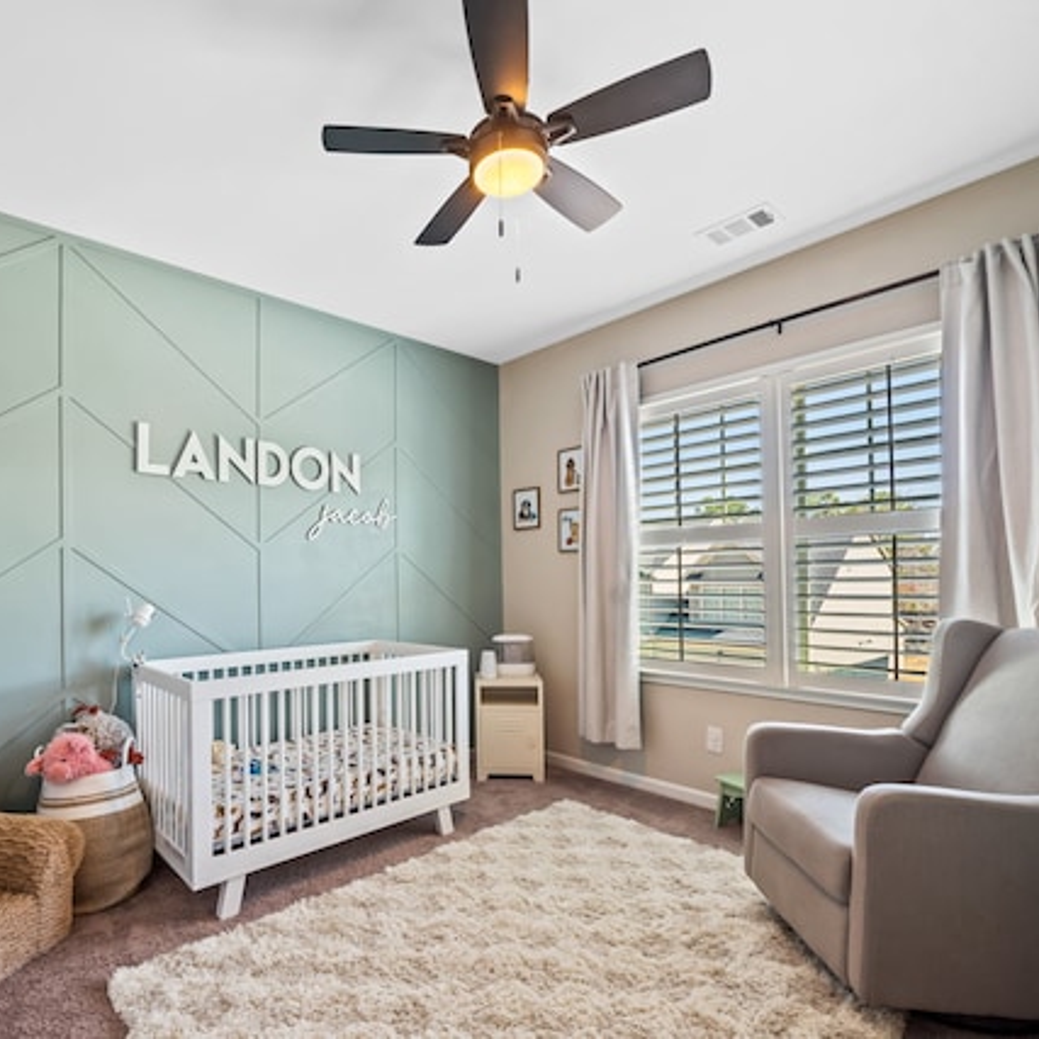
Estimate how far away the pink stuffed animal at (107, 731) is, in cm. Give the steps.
Edges: (72, 708), (142, 761)
True size ≈ 31.6 cm
Size in the image = √((142 − 72)² + (761 − 708)²) = 88 px
Focal length ≈ 650 px
Depth = focal length × true size ÷ size in the image = 650 × 31.6 ÷ 88 = 233.4 cm
